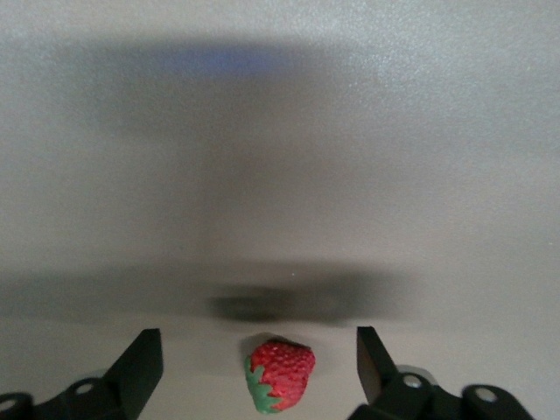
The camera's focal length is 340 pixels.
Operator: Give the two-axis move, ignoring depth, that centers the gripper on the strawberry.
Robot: 9mm to the right / 11mm down
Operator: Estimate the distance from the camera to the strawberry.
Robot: roughly 155mm
